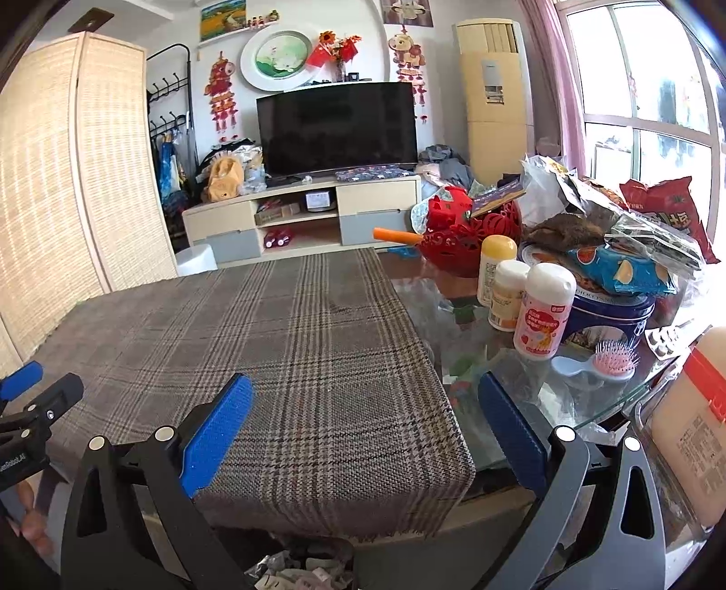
What depth would a depth sensor at the camera report for point (x=128, y=363), in centimeters? Round it. Reply in plain English.
Close to 32cm.
Distance from camera to point (x=511, y=222) minus distance to point (x=366, y=432): what is it, in centimeters? Round it. Reply in plain English.
Point (x=511, y=222) is 16cm farther back.
Estimate the distance that separates point (x=345, y=81) and point (x=539, y=287). Measure in centimeters. Round it. Reply in plain English.
Estimated: 206cm.
From point (x=343, y=372), how far is point (x=128, y=363), in centimeters? Round it. Reply in plain English.
Straight line: 35cm.
Is point (x=343, y=372) in excess of 50cm from the lens? True or false?
false
What's the z-distance of point (x=539, y=287) from the camera, in centimeters? Round it. Reply in plain English.
Its depth is about 24cm.
